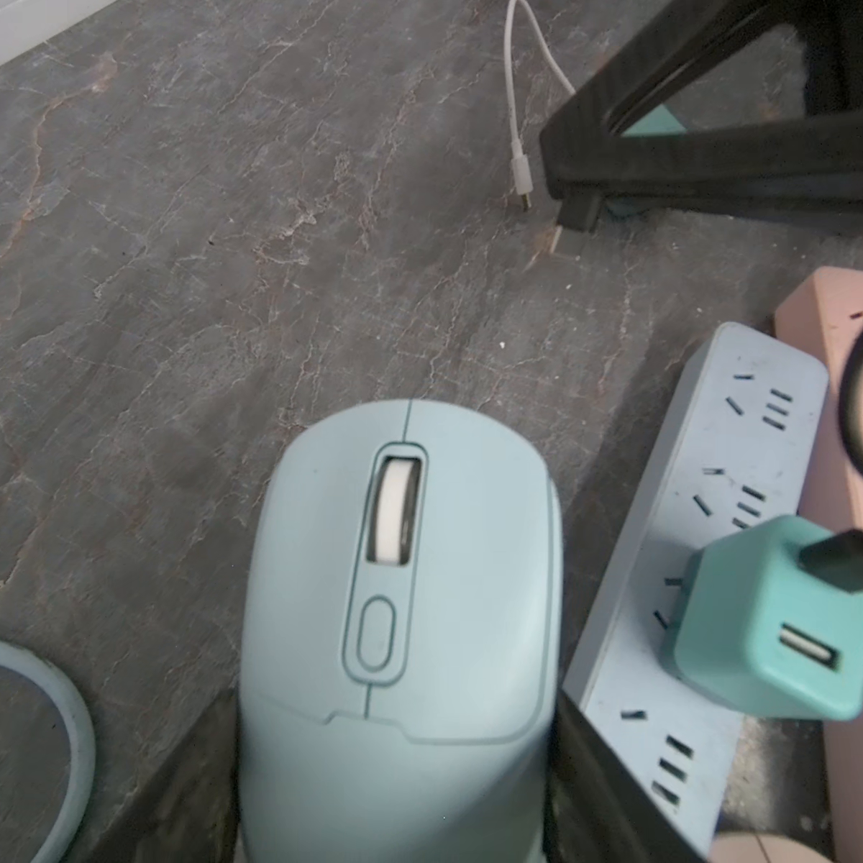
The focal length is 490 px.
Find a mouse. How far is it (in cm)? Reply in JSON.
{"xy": [398, 678], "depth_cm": 7.3}
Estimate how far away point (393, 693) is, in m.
0.072
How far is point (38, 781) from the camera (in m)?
0.164
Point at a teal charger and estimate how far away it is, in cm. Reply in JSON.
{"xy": [772, 639], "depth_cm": 11.2}
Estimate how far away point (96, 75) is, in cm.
29.6
